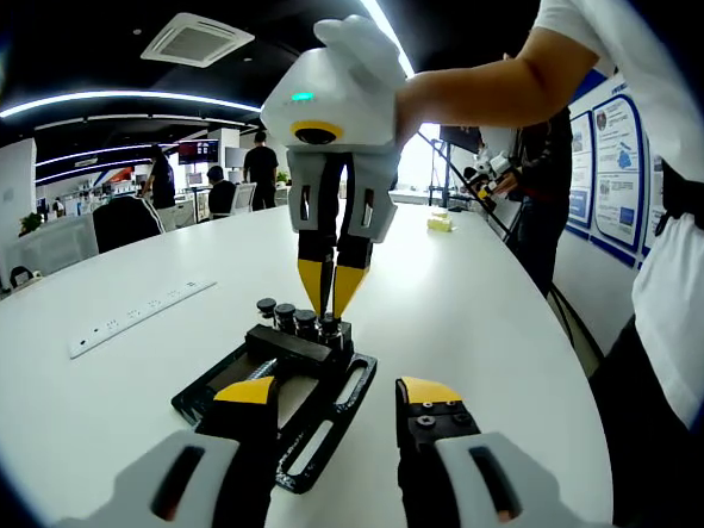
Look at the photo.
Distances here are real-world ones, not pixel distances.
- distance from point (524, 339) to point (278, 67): 464.7 centimeters.
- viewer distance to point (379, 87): 10.8 centimeters.
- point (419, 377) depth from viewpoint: 21.7 centimeters.
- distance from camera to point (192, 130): 514.3 centimeters.
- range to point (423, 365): 23.3 centimeters.
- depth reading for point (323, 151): 16.4 centimeters.
